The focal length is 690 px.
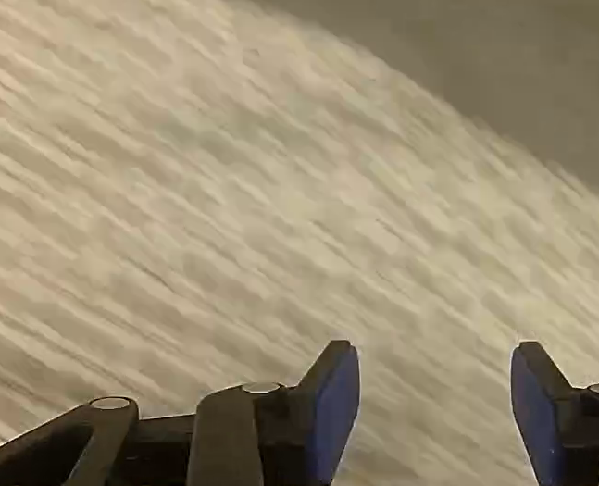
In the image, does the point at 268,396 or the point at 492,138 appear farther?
the point at 492,138

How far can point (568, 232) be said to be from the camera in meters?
0.249

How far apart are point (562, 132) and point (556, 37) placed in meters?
0.063

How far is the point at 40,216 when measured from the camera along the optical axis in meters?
0.217

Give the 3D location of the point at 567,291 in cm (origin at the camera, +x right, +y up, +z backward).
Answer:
(9.6, -1.8, -23.6)

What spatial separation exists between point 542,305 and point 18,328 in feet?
0.568

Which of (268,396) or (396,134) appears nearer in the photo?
(268,396)

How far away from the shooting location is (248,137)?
247 mm

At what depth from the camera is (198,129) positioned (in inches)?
9.65

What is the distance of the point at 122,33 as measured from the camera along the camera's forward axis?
261 mm

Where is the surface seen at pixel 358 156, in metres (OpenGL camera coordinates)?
(0.021, 0.031, -0.251)

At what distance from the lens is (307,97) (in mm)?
261

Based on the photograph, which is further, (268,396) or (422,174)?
(422,174)

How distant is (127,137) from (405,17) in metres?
0.136

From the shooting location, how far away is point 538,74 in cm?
29.1

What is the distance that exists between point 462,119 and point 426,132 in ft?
0.061

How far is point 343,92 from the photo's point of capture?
0.265 metres

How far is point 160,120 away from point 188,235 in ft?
0.156

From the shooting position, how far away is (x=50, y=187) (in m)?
0.224

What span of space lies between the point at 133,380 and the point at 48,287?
0.131 feet

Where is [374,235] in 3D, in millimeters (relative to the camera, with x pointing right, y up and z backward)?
(25, 3, -236)
